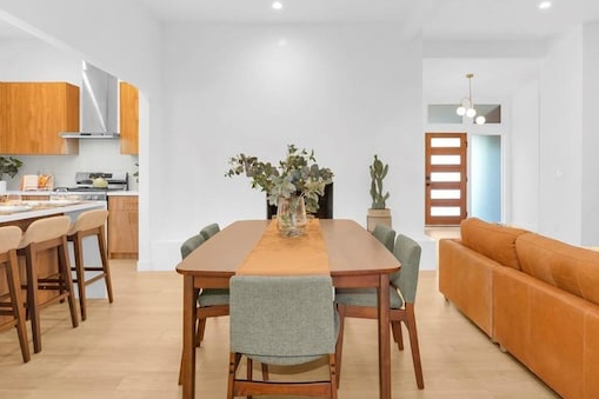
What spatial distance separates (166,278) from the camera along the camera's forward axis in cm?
447

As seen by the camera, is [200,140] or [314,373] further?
[200,140]

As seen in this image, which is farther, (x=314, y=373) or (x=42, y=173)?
(x=42, y=173)

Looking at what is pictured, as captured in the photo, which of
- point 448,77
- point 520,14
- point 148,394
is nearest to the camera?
point 148,394

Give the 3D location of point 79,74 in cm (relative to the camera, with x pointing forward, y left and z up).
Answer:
(547, 300, 171)

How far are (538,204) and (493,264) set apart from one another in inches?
182

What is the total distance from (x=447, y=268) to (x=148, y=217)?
11.0 ft

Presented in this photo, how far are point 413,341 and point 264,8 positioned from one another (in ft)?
12.6

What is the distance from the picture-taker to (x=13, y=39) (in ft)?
17.8

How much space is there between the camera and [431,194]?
8389 mm

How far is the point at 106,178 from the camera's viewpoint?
551cm

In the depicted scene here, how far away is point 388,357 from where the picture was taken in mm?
1708

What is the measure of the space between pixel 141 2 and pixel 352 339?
403 cm

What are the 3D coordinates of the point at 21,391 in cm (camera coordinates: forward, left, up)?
(218, 144, -99)

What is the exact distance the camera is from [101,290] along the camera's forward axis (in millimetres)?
3823

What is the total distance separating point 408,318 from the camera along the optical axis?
6.89 ft

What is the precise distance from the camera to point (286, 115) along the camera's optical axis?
5002 mm

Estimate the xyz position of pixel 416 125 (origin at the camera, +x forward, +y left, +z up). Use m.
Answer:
(4.93, -1.46, 0.93)

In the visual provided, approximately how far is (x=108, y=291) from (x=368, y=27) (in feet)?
13.4

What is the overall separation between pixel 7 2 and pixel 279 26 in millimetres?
3021

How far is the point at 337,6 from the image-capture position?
438 cm

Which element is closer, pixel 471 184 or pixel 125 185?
pixel 125 185

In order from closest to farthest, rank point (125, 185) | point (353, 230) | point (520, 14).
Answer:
point (353, 230) → point (520, 14) → point (125, 185)
